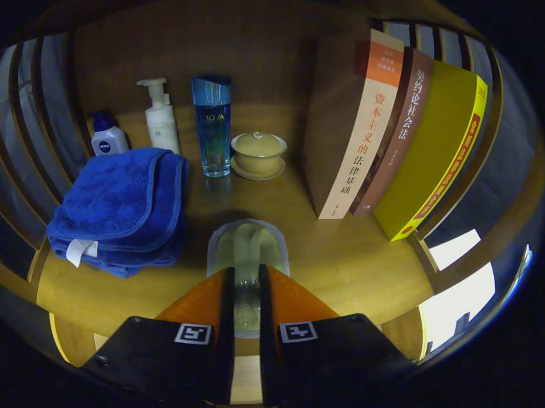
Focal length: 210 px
If the small bottle at (110, 143) is going to bump into the tall blue bottle at (211, 86) by moving sideways, it has to move which way in the picture, right or left? -> Right.
Looking through the camera, which side of the small bottle at (110, 143) does the tall blue bottle at (211, 86) sit on, right or left? -> Right.
